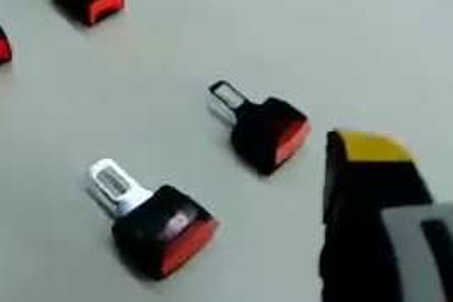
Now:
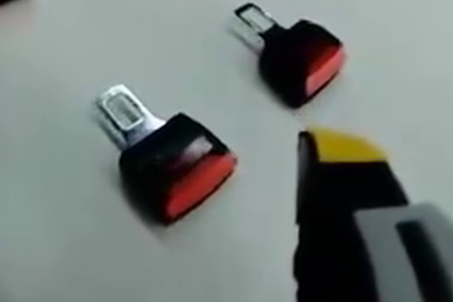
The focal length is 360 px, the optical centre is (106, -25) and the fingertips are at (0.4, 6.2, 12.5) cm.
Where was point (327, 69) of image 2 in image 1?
[294, 141]
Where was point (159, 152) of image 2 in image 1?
[149, 219]
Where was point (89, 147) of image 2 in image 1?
[82, 217]
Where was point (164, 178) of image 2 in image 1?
[157, 242]
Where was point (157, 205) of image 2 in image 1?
[149, 266]
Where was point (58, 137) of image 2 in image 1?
[52, 207]
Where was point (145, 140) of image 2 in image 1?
[136, 209]
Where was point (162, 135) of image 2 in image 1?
[151, 204]
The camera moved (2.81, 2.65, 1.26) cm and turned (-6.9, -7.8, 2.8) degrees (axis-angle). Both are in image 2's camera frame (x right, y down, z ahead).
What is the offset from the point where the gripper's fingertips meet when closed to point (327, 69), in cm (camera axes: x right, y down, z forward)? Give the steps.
In image 1: (294, 141)
Lens distortion: too large to triangulate
Depth ≈ 18.8 cm
Right of the camera ≈ 13.8 cm
Down from the camera ≈ 5.8 cm
Offset = (right, down, depth) - fingertips = (13.8, 5.8, 18.8) - (0.4, 6.2, 12.5) = (13.4, -0.4, 6.3) cm
Between the fingers? no
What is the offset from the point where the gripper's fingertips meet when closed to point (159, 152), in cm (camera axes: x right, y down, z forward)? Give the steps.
In image 1: (149, 219)
Lens distortion: too large to triangulate
Depth ≈ 16.3 cm
Right of the camera ≈ 2.7 cm
Down from the camera ≈ 8.8 cm
Offset = (right, down, depth) - fingertips = (2.7, 8.8, 16.3) - (0.4, 6.2, 12.5) = (2.3, 2.6, 3.8) cm
Between the fingers? no
